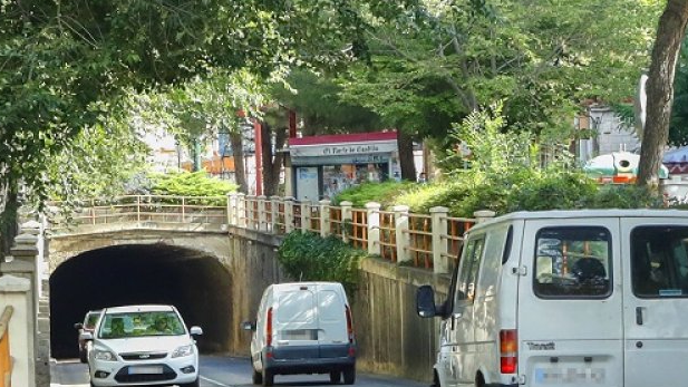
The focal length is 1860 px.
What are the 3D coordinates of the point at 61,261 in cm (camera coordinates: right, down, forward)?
(-923, 222, 6078)

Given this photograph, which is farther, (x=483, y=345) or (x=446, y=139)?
(x=446, y=139)

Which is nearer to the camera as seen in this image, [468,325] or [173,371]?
[468,325]

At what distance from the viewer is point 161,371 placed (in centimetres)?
2933

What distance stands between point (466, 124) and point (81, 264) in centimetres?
3622

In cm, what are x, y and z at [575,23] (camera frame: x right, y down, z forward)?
(573, -419, 4589)

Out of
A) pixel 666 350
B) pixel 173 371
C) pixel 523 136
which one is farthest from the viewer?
pixel 523 136

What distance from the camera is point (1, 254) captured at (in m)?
24.5

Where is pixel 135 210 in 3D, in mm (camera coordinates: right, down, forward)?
(-6710, 538, 59807)

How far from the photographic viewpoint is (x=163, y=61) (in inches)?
684

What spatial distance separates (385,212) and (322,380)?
17.4ft

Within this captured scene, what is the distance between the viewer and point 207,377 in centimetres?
3863

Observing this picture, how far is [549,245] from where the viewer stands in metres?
14.0

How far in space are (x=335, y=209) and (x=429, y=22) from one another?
25225 millimetres

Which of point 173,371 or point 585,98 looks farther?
point 585,98

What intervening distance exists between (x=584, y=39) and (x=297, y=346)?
675 inches

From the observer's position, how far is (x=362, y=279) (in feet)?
129

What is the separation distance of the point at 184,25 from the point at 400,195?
23.5 metres

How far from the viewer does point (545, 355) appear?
13859 mm

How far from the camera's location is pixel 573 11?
45.5m

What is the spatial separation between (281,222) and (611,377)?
119 feet

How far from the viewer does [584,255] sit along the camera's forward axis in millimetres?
14023

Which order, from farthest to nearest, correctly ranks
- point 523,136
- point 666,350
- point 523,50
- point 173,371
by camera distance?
point 523,50, point 523,136, point 173,371, point 666,350
